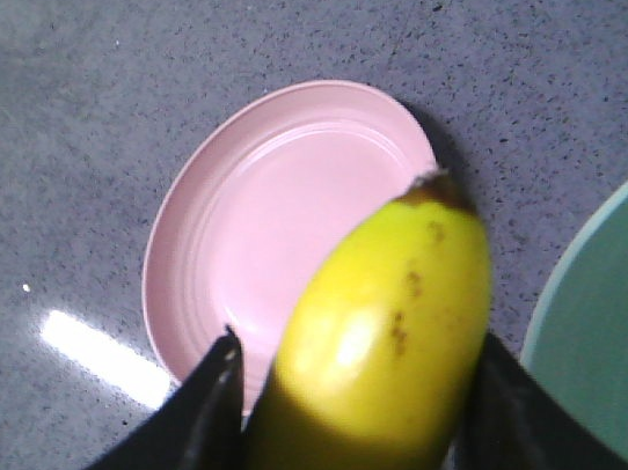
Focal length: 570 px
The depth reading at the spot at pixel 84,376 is 38.5 cm.
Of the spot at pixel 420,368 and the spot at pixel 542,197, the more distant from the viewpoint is the spot at pixel 542,197.
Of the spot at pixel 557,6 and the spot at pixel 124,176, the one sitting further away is the spot at pixel 124,176.
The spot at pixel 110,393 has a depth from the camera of 36.6 cm.
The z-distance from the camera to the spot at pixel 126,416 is 35.2 cm.
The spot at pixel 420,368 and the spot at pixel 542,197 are 21.0 cm apart.
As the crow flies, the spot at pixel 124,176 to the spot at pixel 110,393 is 17.3 cm.
